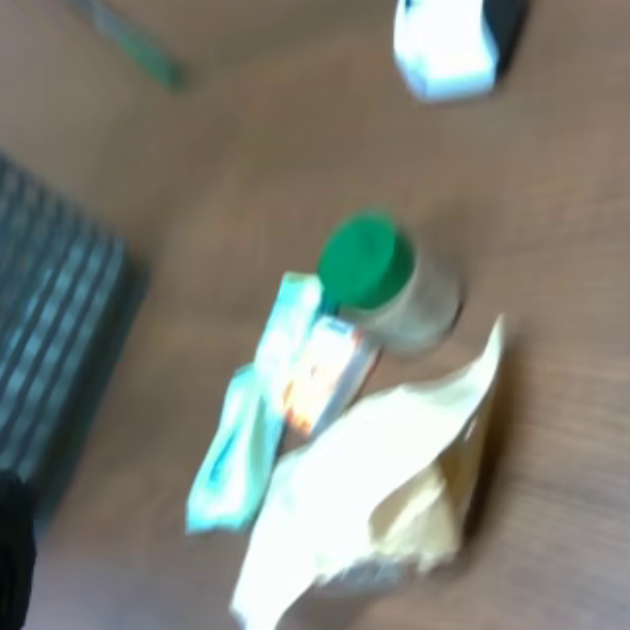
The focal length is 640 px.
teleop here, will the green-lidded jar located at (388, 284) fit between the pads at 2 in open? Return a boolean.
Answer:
false
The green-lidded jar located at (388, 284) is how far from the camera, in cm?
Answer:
39.5 cm.
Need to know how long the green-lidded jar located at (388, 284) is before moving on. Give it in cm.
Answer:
Somewhere around 10.2 cm.
